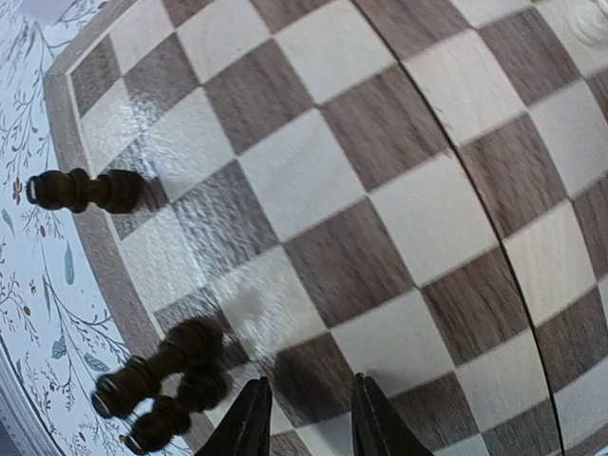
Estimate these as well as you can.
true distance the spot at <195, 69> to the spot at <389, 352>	0.115m
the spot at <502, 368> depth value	0.084m
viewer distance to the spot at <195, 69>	0.101m
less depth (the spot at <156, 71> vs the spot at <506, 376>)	The spot at <506, 376>
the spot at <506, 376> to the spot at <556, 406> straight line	0.029m
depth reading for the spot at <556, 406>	0.079m
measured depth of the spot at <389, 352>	0.092m
